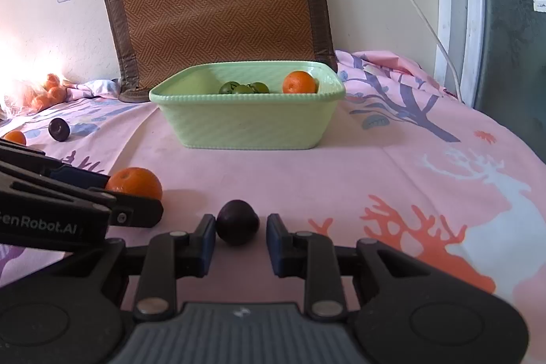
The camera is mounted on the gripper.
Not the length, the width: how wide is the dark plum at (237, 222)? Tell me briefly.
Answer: Measured across, the dark plum at (237, 222) comes to 22 mm.
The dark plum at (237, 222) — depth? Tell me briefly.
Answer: From the lens, the dark plum at (237, 222) is about 140 mm away.
